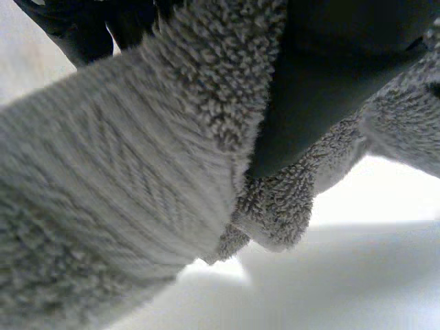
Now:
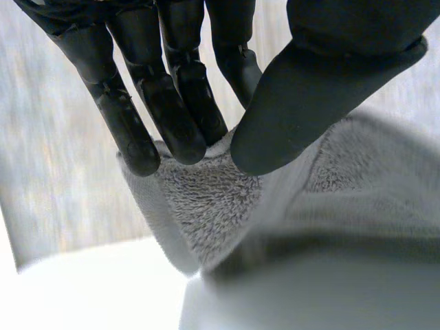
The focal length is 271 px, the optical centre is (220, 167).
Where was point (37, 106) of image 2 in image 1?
out of view
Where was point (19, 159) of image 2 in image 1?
out of view
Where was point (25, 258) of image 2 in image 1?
out of view
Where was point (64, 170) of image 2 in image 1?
out of view
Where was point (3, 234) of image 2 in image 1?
out of view
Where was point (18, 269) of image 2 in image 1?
out of view
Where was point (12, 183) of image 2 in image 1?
out of view
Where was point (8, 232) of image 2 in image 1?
out of view
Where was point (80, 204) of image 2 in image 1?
out of view
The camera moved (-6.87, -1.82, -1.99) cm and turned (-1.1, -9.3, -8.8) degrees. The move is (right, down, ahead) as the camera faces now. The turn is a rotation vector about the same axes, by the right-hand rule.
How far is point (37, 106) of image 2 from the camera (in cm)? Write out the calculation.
In image 1: out of view, so can't triangulate
Depth by eye ≈ 51.9 cm
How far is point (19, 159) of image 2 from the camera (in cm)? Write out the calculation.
In image 1: out of view, so can't triangulate
Depth by eye ≈ 52.4 cm
